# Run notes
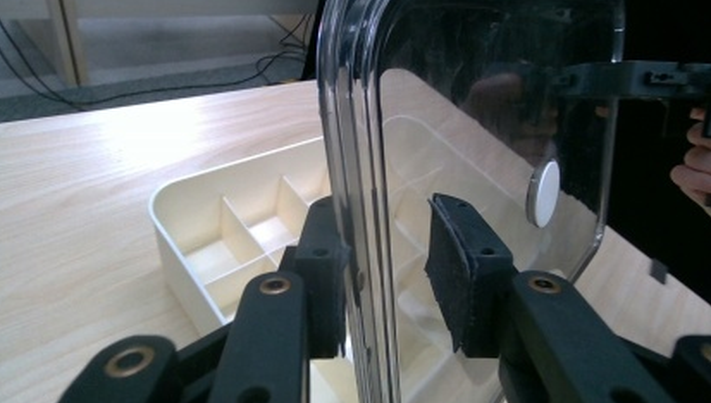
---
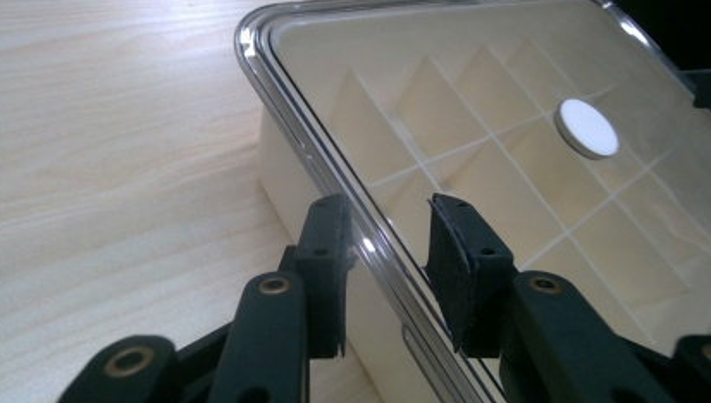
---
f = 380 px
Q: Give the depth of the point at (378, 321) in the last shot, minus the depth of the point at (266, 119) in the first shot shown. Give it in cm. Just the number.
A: -33.4
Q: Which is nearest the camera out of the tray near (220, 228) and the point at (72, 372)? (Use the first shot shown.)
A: point at (72, 372)
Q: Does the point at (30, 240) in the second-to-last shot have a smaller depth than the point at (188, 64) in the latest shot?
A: no
